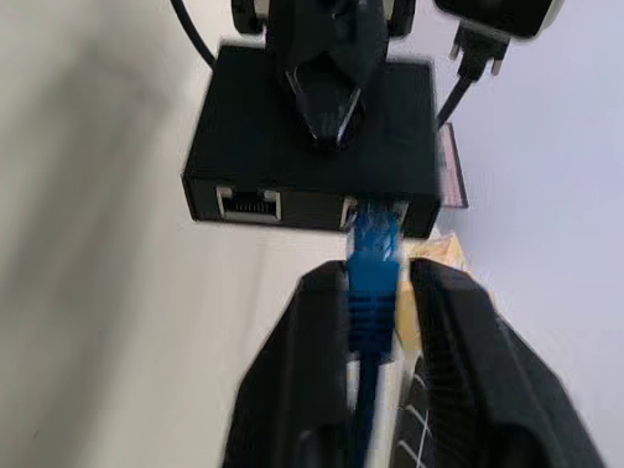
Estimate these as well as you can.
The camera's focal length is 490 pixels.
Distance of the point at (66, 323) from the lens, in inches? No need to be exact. 6 inches
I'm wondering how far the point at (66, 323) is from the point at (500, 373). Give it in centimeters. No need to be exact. 14 centimeters
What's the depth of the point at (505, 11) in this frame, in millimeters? 150 millimeters
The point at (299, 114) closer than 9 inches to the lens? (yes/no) yes
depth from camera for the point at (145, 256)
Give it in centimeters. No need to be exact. 21 centimeters
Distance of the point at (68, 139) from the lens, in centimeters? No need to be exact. 19 centimeters
